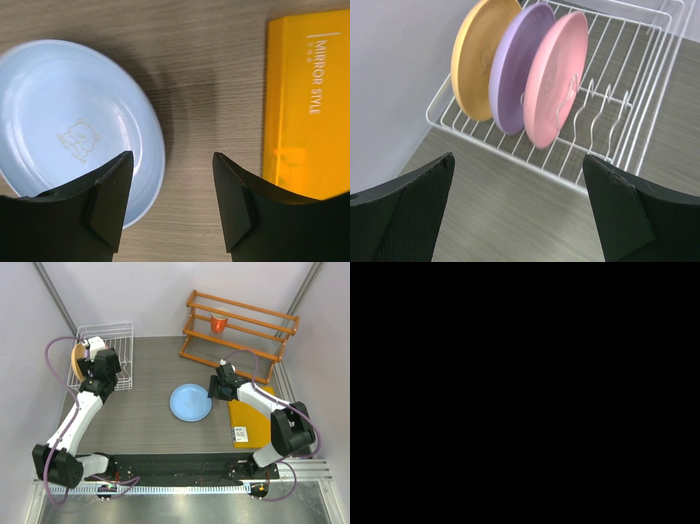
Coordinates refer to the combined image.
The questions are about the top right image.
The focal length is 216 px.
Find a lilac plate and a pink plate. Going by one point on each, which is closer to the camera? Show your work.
Lilac plate: at (514, 65), depth ~ 27.4 cm
Pink plate: at (555, 82), depth ~ 31.9 cm
Comparison: 27.4 < 31.9
Closer: lilac plate
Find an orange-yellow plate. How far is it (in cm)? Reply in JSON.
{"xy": [478, 60], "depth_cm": 30.7}
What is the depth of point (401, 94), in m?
0.37
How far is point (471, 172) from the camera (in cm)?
40.2
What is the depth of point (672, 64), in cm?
42.2
